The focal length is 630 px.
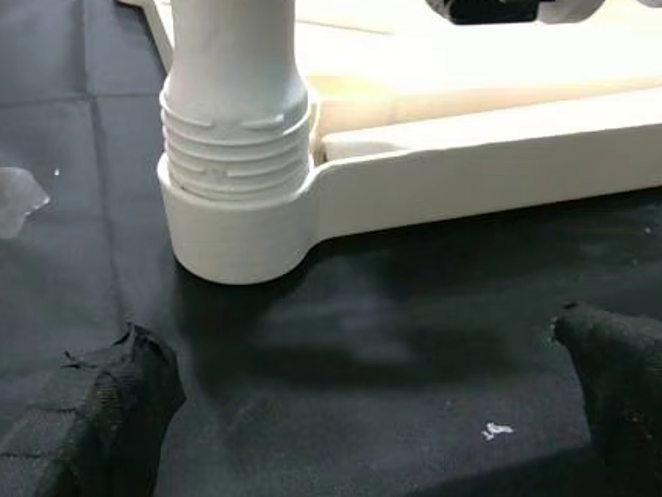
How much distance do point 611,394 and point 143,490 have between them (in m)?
0.07

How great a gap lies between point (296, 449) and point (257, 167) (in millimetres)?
93

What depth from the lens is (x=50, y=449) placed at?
6.8 centimetres

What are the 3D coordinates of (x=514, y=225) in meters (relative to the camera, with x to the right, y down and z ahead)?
(0.085, -0.010, 0.292)

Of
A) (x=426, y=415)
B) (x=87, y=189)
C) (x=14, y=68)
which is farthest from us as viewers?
(x=14, y=68)

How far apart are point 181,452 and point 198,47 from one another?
12.6 centimetres

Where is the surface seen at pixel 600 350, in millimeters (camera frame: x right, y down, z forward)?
(40, 15, 93)

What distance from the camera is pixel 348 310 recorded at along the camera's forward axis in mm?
248

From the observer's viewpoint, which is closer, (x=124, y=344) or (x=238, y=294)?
(x=124, y=344)

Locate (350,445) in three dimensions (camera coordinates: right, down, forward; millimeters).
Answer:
(6, 65, 205)

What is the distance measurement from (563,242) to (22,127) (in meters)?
0.28

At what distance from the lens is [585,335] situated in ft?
0.32

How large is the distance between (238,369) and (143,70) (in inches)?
9.98

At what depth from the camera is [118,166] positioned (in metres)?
0.32

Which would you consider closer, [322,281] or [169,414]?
[169,414]

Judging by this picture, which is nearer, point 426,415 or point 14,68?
point 426,415

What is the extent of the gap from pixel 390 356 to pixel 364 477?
5.0 cm

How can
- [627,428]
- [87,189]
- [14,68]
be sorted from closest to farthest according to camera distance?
[627,428] < [87,189] < [14,68]

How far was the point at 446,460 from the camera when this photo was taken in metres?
0.20

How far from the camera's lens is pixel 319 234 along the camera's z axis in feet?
0.86

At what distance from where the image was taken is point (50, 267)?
0.26m

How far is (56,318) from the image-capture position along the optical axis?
0.774ft

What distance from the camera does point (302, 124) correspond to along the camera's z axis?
216 mm
